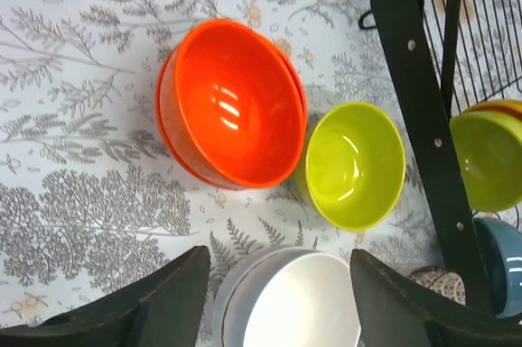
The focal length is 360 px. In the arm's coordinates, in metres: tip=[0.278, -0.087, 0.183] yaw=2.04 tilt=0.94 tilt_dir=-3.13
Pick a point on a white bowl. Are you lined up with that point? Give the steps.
White bowl: at (292, 328)
Spot straight below the gripper: (178, 221)
Gap right in the picture ≈ 0.084 m
Gap up in the picture ≈ -0.092 m
Picture right, in the arm's axes = (cos(yaw), sin(yaw)) = (cos(2.04), sin(2.04)) = (-0.452, 0.892)
Picture up, in the arm's axes = (-sin(yaw), cos(yaw)) = (-0.892, -0.452)
Move = gap right × picture right + gap up × picture up = 0.084 × (-0.452, 0.892) + (-0.092) × (-0.892, -0.452) = (0.044, 0.117) m
Goal = tip + move = (0.278, -0.087) + (0.044, 0.117) = (0.322, 0.030) m
Length of the move = √(0.044² + 0.117²) = 0.125 m
Lined up (within 0.02 m)? 0.125 ≥ 0.02, so no
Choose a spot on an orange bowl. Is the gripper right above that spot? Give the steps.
Orange bowl: at (231, 109)
Spot straight below the gripper: (178, 221)
Gap right in the picture ≈ 0.029 m
Gap up in the picture ≈ 0.086 m
Picture right, in the arm's axes = (cos(yaw), sin(yaw)) = (cos(2.04), sin(2.04)) = (-0.452, 0.892)
Picture up, in the arm's axes = (-sin(yaw), cos(yaw)) = (-0.892, -0.452)
Move = gap right × picture right + gap up × picture up = 0.029 × (-0.452, 0.892) + 0.086 × (-0.892, -0.452) = (-0.090, -0.013) m
Goal = tip + move = (0.278, -0.087) + (-0.090, -0.013) = (0.188, -0.100) m
Length of the move = √((-0.090)² + (-0.013)²) = 0.091 m
Lined up (within 0.02 m)? 0.091 ≥ 0.02, so no
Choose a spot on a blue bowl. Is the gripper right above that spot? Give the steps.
Blue bowl: at (510, 259)
Spot straight below the gripper: (178, 221)
Gap right in the picture ≈ 0.301 m
Gap up in the picture ≈ -0.041 m
Picture right, in the arm's axes = (cos(yaw), sin(yaw)) = (cos(2.04), sin(2.04)) = (-0.452, 0.892)
Picture up, in the arm's axes = (-sin(yaw), cos(yaw)) = (-0.892, -0.452)
Move = gap right × picture right + gap up × picture up = 0.301 × (-0.452, 0.892) + (-0.041) × (-0.892, -0.452) = (-0.099, 0.287) m
Goal = tip + move = (0.278, -0.087) + (-0.099, 0.287) = (0.179, 0.200) m
Length of the move = √((-0.099)² + 0.287²) = 0.304 m
Lined up (within 0.02 m)? 0.304 ≥ 0.02, so no
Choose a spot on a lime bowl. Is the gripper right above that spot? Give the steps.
Lime bowl: at (352, 166)
Spot straight below the gripper: (178, 221)
Gap right in the picture ≈ 0.169 m
Gap up in the picture ≈ 0.051 m
Picture right, in the arm's axes = (cos(yaw), sin(yaw)) = (cos(2.04), sin(2.04)) = (-0.452, 0.892)
Picture up, in the arm's axes = (-sin(yaw), cos(yaw)) = (-0.892, -0.452)
Move = gap right × picture right + gap up × picture up = 0.169 × (-0.452, 0.892) + 0.051 × (-0.892, -0.452) = (-0.122, 0.128) m
Goal = tip + move = (0.278, -0.087) + (-0.122, 0.128) = (0.156, 0.041) m
Length of the move = √((-0.122)² + 0.128²) = 0.177 m
Lined up (within 0.02 m)? 0.177 ≥ 0.02, so no
